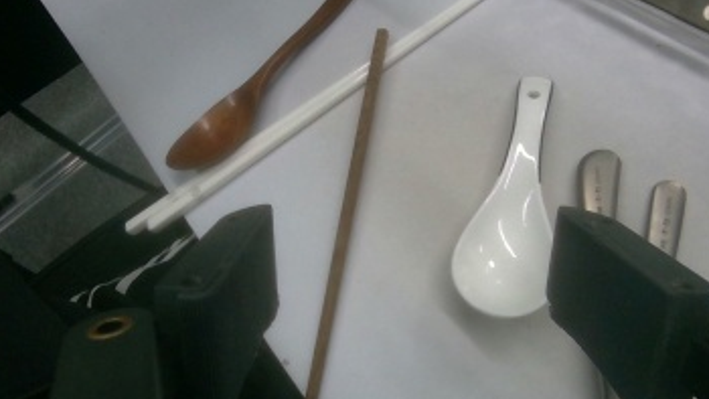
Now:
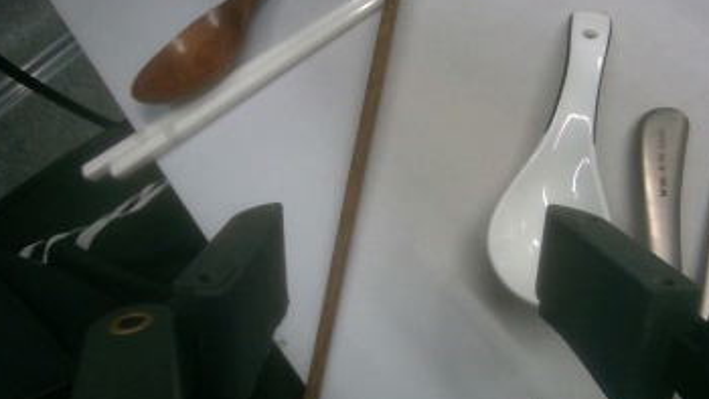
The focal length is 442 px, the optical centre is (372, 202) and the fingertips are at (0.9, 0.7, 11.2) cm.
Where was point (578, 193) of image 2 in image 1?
[527, 223]
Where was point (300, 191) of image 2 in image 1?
[301, 235]
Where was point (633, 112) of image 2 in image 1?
[575, 155]
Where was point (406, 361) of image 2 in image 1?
[390, 373]
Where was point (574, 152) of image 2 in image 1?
[523, 191]
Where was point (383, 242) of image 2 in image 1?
[368, 274]
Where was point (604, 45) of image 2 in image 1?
[545, 102]
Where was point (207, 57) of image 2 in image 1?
[226, 131]
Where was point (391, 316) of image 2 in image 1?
[377, 336]
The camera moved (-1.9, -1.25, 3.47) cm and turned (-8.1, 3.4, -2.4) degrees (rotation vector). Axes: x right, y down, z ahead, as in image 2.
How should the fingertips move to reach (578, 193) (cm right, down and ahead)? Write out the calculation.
Same point in image 1: (527, 223)
Lens distortion: small
Corrected for the turn = (527, 223) rotated by (8.1, -3.4, 2.4) degrees = (499, 166)
Parallax in x = 499 - 578 = -79 px
Pixels from centre = 499 - 372 = 127 px
Depth = (focal length * move right - pixels from centre * move ahead) / parallax = (442 * (-1.9) - 127 * 3.47) / (-79) = (-839.8 - 440.69) / (-79) = -1280.49 / (-79) = 16.2 cm
Right of the camera = (x - centre x) * depth / focal length = (578 - 372) * 16.2 / 442 = 7.6 cm
Down from the camera = (y - centre y) * depth / focal length = (193 - 202) * 16.2 / 442 = -0.3 cm
From the fingertips = (right, down, depth) - fingertips = (7.6, -0.3, 16.2) - (0.9, 0.7, 11.2) = (6.7, -1.0, 5.0) cm
Is that point where the fingertips would close? no
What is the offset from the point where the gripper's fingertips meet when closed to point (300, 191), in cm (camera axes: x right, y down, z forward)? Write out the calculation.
Same point in image 1: (301, 235)
Lens distortion: small
Corrected for the turn = (301, 235) rotated by (8.1, -3.4, 2.4) degrees = (274, 169)
Parallax in x = 274 - 300 = -26 px
Pixels from centre = 274 - 372 = -98 px
Depth = (focal length * move right - pixels from centre * move ahead) / parallax = (442 * (-1.9) - (-98) * 3.47) / (-26) = (-839.8 - (-340.06)) / (-26) = -499.74 / (-26) = 19.2 cm
Right of the camera = (x - centre x) * depth / focal length = (300 - 372) * 19.2 / 442 = -3.1 cm
Down from the camera = (y - centre y) * depth / focal length = (191 - 202) * 19.2 / 442 = -0.5 cm
From the fingertips = (right, down, depth) - fingertips = (-3.1, -0.5, 19.2) - (0.9, 0.7, 11.2) = (-4.0, -1.2, 8.0) cm
Is that point where the fingertips would close? no
